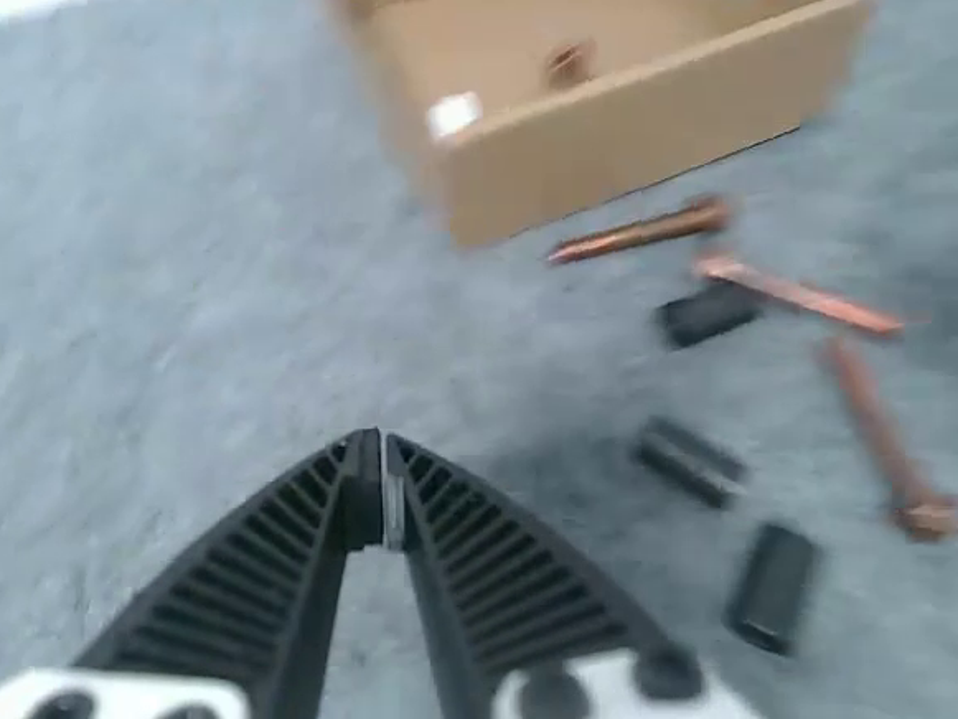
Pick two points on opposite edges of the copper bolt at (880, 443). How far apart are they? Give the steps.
Real size ≈ 7.3 cm
Opposite edges: (825, 357), (941, 536)
Apparent size = sqrt((941 - 825)^2 + (536 - 357)^2) = 213 px
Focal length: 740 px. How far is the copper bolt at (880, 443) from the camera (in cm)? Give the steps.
Depth = focal length * real size / apparent size = 740 * 7.3 / 213 = 25.4 cm
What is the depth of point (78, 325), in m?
0.310
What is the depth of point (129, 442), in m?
0.278
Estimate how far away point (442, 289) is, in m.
0.309
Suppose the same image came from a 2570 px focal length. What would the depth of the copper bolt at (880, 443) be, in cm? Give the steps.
Depth = focal length * real size / apparent size = 2570 * 7.3 / 213 = 88.1 cm
